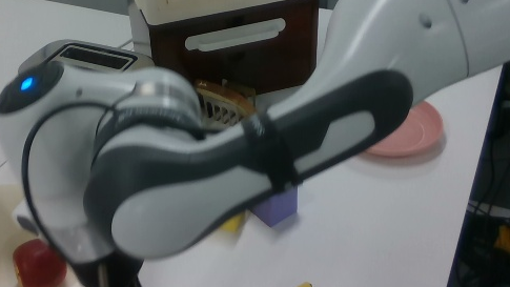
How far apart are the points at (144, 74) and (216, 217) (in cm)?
14.8
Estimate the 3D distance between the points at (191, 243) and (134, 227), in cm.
5.4
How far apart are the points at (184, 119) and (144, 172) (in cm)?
7.7
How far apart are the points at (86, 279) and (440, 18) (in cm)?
40.3
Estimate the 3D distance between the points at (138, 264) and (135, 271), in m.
0.008
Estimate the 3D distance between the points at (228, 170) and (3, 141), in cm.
19.9
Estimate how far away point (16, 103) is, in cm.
52.4
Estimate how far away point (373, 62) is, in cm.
46.4
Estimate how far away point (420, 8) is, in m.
0.477
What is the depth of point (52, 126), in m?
0.526
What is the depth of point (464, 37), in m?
0.476
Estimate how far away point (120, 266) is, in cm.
62.4
